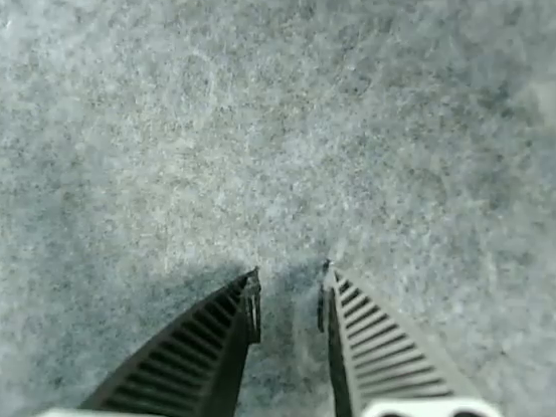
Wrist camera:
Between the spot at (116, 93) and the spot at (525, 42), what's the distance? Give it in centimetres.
11.3cm.
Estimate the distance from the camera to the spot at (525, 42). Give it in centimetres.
11.0cm.
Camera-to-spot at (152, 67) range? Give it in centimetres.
13.6cm.
